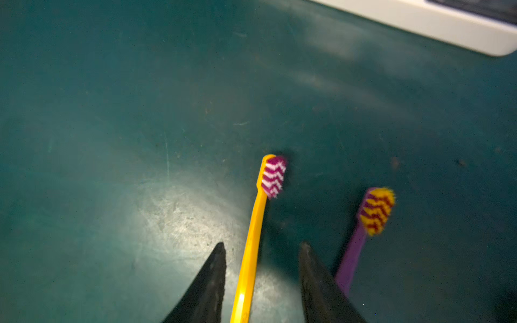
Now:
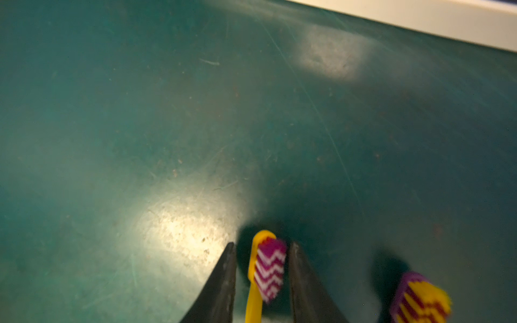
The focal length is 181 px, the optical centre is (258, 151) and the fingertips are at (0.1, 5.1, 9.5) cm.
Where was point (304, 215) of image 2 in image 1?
[301, 146]
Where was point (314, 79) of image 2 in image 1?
[315, 52]
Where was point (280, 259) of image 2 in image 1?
[281, 169]
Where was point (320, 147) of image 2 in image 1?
[315, 100]
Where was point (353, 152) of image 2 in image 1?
[339, 105]
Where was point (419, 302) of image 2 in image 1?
[374, 198]
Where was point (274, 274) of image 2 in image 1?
[277, 178]
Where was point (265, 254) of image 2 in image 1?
[271, 163]
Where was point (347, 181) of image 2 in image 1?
[333, 125]
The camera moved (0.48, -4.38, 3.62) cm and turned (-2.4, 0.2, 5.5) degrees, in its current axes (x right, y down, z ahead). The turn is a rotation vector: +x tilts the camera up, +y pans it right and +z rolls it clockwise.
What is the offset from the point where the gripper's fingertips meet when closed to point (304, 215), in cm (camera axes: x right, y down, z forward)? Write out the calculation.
Same point in image 1: (301, 146)
Lens distortion: small
Corrected for the turn = (301, 146) rotated by (2.4, -0.2, -5.5) degrees = (299, 134)
Parallax in y = 134 - 215 = -81 px
Pixels from centre = 134 - 151 = -17 px
Depth = (focal length * move down - pixels from centre * move ahead) / parallax = (181 * (-4.38) - (-17) * 3.62) / (-81) = (-792.78 - (-61.54)) / (-81) = -731.24 / (-81) = 9.0 cm
Right of the camera ~ 2.3 cm
Down from the camera ~ 3.0 cm
From the fingertips = (right, down, depth) - fingertips = (2.3, 3.0, 9.0) - (0.1, 5.1, 9.5) = (2.2, -2.1, -0.5) cm
Would the fingertips close on that exact spot? no
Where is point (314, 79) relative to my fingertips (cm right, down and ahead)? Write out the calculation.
Same point in image 1: (315, 52)
Lens distortion: small, but non-square pixels can throw off triangulation
Depth by eye ~ 10.3 cm
Right of the camera ~ 3.1 cm
Down from the camera ~ -3.8 cm
From the fingertips = (right, down, depth) - fingertips = (3.1, -3.8, 10.3) - (0.1, 5.1, 9.5) = (3.0, -8.9, 0.8) cm
Would the fingertips close on that exact spot? no
